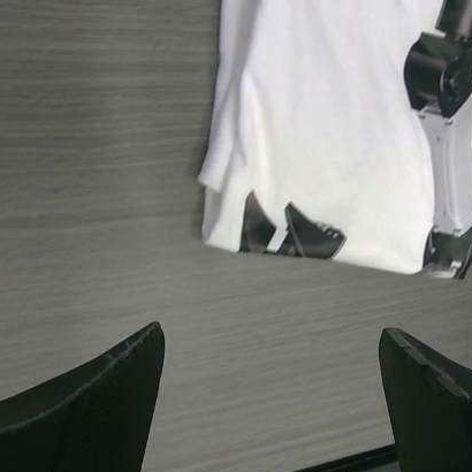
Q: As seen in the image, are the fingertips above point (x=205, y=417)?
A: Yes.
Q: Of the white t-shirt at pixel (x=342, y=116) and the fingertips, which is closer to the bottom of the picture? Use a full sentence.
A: The fingertips are nearer the bottom of the picture than the white t-shirt at pixel (x=342, y=116).
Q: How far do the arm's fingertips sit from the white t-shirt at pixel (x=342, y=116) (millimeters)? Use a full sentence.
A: The gap between the jaw tips and the white t-shirt at pixel (x=342, y=116) is about 207 mm.
